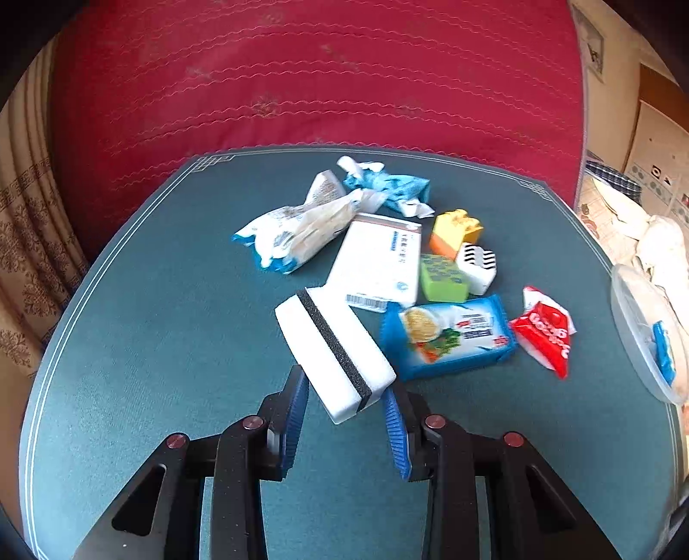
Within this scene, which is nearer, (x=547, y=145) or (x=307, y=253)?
(x=307, y=253)

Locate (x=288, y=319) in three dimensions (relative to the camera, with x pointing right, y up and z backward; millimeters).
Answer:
(-23, -7, -106)

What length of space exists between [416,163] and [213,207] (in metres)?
0.326

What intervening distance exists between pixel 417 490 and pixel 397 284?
13.6 centimetres

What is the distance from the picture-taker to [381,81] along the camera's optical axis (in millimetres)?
422

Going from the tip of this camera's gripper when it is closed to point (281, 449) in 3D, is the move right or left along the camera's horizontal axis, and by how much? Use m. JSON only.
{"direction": "left", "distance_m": 0.019}

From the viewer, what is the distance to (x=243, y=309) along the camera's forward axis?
194 mm

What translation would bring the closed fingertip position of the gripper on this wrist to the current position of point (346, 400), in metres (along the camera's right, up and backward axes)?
(0.000, 0.000, 0.040)

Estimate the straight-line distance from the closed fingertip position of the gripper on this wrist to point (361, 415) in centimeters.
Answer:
3.7

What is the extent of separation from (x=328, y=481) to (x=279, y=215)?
0.187 m

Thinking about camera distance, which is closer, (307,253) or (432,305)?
(432,305)

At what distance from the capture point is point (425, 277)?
18.8 centimetres

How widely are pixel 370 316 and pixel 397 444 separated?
12.2cm

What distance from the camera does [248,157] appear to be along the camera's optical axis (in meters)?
0.396

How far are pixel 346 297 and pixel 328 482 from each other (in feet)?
0.407

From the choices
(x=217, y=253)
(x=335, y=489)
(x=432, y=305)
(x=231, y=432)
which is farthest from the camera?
(x=217, y=253)

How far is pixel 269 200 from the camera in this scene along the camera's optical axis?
0.296 meters

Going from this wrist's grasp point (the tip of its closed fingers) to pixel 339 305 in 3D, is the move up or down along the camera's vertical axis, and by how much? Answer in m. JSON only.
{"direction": "up", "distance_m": 0.034}

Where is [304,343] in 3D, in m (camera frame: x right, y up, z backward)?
(-0.016, -0.016, -0.101)

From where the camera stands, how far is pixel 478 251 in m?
0.203

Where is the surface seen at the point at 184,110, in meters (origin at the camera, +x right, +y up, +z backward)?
(-0.358, 0.430, -0.390)

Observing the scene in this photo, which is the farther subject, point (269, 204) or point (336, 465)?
point (269, 204)

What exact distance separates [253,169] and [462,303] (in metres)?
0.361

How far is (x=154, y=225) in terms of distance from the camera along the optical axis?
268mm

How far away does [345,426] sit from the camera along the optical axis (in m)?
0.142

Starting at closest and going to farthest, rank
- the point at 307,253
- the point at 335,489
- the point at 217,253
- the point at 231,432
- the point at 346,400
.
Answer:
the point at 231,432 < the point at 346,400 < the point at 335,489 < the point at 307,253 < the point at 217,253

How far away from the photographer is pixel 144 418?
0.130m
